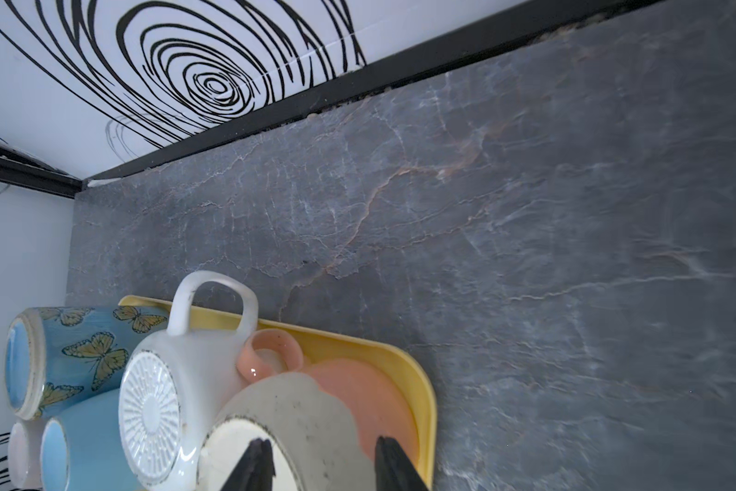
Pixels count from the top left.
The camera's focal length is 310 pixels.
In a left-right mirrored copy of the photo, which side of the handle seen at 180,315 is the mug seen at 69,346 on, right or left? right
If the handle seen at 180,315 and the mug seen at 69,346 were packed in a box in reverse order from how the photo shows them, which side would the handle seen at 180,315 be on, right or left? left
